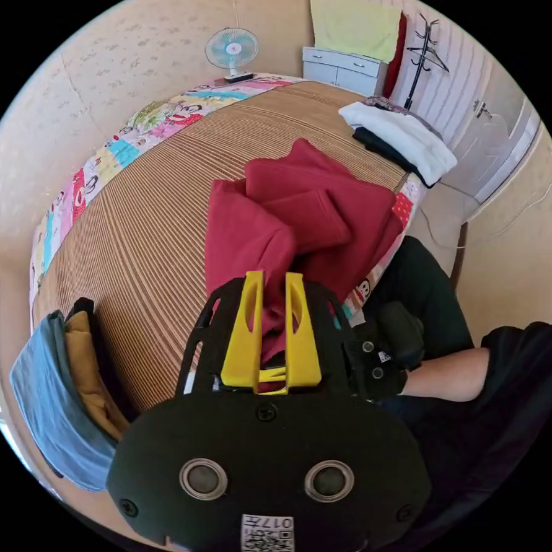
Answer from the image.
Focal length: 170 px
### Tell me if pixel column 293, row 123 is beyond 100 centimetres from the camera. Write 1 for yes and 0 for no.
0

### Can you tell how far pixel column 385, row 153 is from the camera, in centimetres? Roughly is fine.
44 centimetres

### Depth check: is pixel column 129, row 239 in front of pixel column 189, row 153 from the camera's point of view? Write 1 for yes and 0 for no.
1

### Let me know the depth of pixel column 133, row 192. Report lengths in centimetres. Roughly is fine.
45 centimetres

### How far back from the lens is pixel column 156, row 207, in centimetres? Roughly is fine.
42 centimetres

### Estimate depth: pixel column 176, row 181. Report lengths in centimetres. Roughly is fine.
45 centimetres

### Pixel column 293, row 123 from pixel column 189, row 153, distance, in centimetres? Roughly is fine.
42 centimetres

